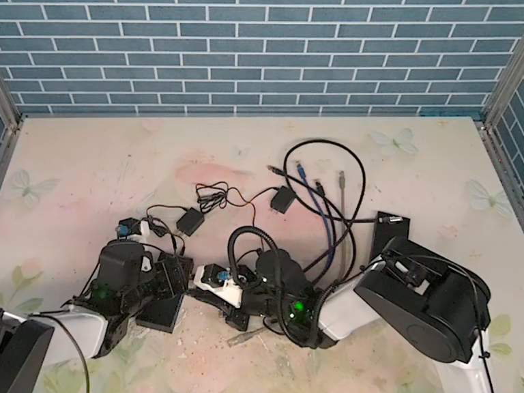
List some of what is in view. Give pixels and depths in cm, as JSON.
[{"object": "left black power adapter", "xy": [192, 220], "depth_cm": 103.0}]
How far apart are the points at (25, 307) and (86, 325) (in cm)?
36.8
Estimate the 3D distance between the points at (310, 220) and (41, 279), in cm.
54.6
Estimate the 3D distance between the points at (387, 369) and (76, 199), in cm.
70.0
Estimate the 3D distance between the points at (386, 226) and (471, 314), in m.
0.467
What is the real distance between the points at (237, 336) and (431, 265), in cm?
42.4
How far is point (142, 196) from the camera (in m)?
1.092
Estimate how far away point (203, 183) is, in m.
1.097
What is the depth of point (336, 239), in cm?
100.4
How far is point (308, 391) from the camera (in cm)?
83.4
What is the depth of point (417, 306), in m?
0.545
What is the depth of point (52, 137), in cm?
121.7
